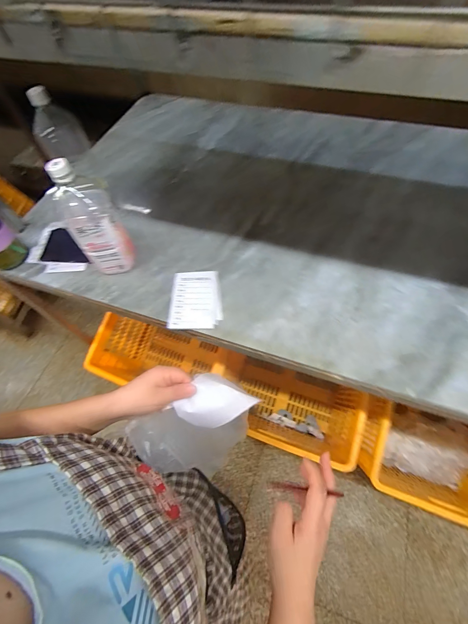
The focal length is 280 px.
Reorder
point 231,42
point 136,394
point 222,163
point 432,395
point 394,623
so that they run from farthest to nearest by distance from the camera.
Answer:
point 394,623
point 222,163
point 432,395
point 136,394
point 231,42

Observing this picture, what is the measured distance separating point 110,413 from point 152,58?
0.41 metres

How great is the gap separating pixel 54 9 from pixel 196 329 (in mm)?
421

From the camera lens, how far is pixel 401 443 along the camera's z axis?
43.27 inches

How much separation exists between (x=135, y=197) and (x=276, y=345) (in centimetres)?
54.3

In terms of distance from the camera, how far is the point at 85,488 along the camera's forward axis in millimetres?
242

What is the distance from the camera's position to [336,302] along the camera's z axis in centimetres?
54.0

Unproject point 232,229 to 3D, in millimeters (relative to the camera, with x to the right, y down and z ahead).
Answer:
(-3, -192, 656)

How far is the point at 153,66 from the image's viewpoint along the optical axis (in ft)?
0.90

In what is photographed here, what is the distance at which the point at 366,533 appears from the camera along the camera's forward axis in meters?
1.09

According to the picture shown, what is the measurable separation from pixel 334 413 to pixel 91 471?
1.13m

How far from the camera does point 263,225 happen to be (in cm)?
64.4

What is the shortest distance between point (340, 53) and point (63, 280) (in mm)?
609

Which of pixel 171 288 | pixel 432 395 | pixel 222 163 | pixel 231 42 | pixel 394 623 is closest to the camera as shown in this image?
pixel 231 42

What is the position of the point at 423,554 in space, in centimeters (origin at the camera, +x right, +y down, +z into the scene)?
(72.3, 92.1, 106.2)

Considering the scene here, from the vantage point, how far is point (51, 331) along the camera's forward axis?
1.71m

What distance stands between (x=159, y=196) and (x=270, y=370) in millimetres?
883

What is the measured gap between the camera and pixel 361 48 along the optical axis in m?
0.21

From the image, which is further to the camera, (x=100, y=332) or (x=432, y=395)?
(x=100, y=332)

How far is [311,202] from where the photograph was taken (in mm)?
650

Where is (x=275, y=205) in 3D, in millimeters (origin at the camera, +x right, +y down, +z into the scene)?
(98, -253, 667)

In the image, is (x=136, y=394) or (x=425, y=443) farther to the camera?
(x=425, y=443)

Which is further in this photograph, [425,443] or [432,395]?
[425,443]
